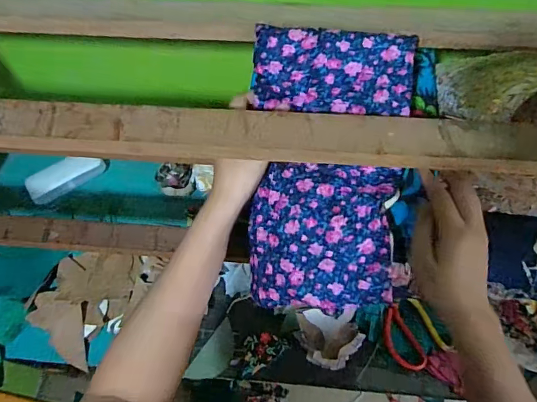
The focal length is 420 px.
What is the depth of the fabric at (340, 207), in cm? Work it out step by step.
Edge pixels: (336, 30), (313, 308)
Real size: about 25.8 cm
Size in the image = sqrt((336 - 313)^2 + (308 - 30)^2) = 279 px
Distance from the camera = focal length * real size / size in the image = 420 * 25.8 / 279 = 38.8 cm
